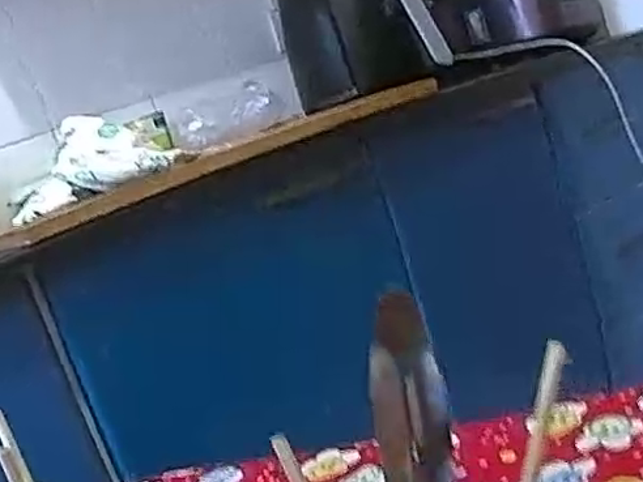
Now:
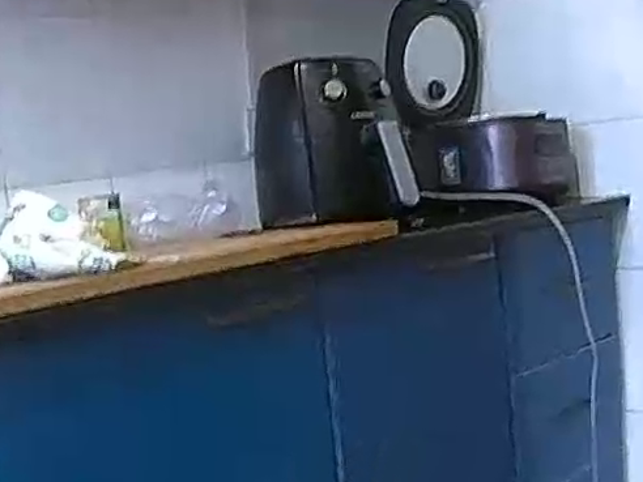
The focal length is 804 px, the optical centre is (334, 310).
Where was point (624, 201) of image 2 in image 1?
out of view
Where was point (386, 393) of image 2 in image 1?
[455, 247]
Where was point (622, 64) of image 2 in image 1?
out of view
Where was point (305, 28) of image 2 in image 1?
out of view
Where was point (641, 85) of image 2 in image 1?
out of view
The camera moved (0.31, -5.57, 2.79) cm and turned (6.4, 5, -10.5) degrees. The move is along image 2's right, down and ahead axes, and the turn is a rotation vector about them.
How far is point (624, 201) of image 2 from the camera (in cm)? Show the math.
In image 1: out of view, so can't triangulate
Depth ≈ 150.3 cm
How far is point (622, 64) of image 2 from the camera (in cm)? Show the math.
In image 1: out of view, so can't triangulate
Depth ≈ 144.1 cm
